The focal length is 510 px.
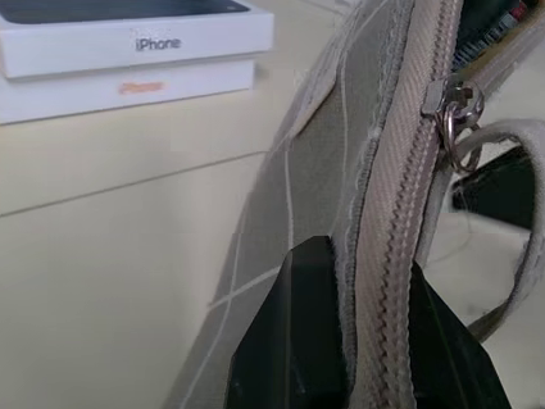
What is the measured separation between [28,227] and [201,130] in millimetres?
127

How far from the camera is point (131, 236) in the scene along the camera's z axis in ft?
0.753

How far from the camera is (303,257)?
78 mm

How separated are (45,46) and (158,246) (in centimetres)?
14.7

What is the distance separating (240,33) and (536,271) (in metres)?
0.315

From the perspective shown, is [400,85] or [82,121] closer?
[400,85]

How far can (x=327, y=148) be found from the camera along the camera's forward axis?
118 millimetres

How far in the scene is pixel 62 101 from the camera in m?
0.312

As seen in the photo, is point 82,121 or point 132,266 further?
point 82,121

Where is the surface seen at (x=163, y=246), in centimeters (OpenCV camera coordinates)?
(-4.8, 1.9, 22.5)

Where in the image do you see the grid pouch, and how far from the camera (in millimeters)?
[307,200], 121 millimeters

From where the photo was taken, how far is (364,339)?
2.43 inches

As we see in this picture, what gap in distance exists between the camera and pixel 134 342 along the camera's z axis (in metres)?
0.178

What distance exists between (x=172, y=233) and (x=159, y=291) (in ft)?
0.124

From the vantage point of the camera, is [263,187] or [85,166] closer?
[263,187]

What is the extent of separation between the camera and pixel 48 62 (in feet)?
0.962

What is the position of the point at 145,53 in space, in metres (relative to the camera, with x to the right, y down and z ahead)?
(-0.079, -0.094, 0.321)

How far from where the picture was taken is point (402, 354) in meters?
0.060
